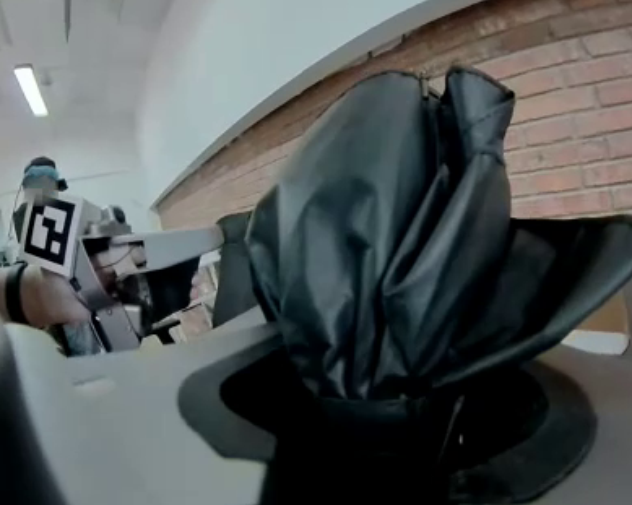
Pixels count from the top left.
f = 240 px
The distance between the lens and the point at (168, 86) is 167.8 cm.
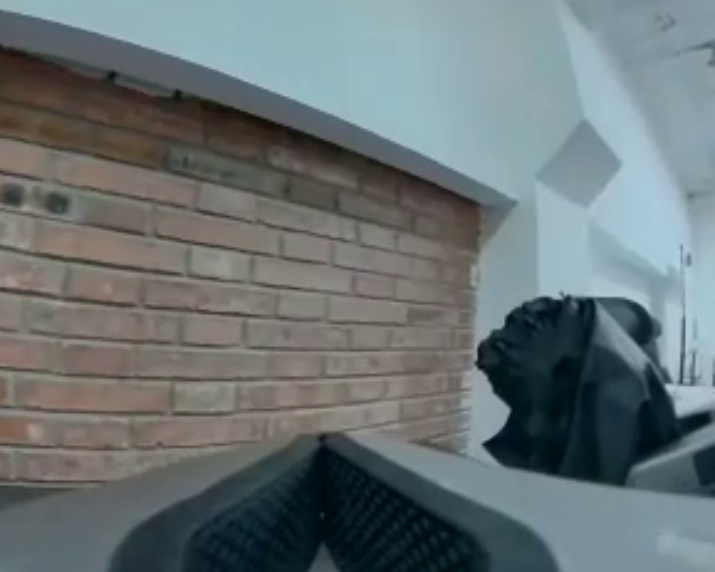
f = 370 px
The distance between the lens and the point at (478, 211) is 114.0 cm.
